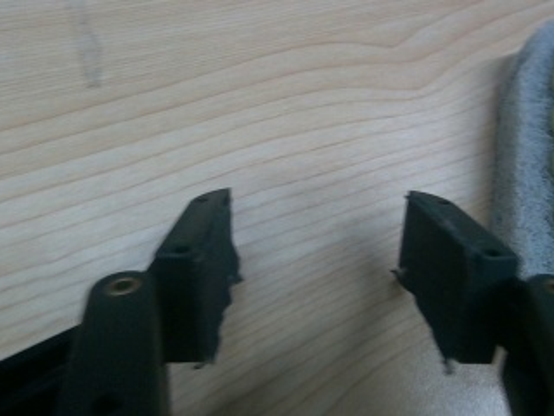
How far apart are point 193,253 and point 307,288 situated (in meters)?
0.050

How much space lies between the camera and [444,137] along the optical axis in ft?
0.446

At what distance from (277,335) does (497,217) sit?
2.95 inches

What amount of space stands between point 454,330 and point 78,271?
102 mm

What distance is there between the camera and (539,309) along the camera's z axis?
60 millimetres

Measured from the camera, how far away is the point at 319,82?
14.9cm

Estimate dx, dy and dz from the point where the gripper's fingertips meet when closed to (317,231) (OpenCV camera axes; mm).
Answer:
(1, 0, 5)

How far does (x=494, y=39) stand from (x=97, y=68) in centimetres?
16.9

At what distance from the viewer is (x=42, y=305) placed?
10.7cm

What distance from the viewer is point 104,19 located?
16.6 cm

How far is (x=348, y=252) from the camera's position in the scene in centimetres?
11.5

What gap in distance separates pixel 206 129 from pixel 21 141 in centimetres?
6.6

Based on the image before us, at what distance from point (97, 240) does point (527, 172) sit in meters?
0.129

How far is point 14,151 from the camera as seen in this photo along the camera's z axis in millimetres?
132

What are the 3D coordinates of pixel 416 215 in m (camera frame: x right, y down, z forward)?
(0.032, 0.002, 0.085)

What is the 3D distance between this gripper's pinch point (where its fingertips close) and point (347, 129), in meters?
0.046

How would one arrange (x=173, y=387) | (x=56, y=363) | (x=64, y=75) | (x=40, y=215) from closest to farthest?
(x=56, y=363) → (x=173, y=387) → (x=40, y=215) → (x=64, y=75)

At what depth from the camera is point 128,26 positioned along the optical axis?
164mm

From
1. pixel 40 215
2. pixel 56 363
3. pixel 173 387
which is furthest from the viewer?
pixel 40 215

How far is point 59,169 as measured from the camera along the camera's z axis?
12.9 cm

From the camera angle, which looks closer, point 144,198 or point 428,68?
point 144,198

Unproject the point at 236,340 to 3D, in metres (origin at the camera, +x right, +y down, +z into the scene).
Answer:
(-0.011, 0.036, 0.103)

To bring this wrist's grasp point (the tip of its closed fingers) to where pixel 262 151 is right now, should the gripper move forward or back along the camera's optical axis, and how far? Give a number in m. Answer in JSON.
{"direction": "forward", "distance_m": 0.019}

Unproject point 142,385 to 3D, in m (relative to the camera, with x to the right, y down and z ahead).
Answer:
(-0.018, 0.023, 0.049)

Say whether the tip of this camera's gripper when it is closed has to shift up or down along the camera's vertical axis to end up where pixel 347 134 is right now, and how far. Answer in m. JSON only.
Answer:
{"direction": "up", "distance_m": 0.034}

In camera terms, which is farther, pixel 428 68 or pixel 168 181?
pixel 428 68
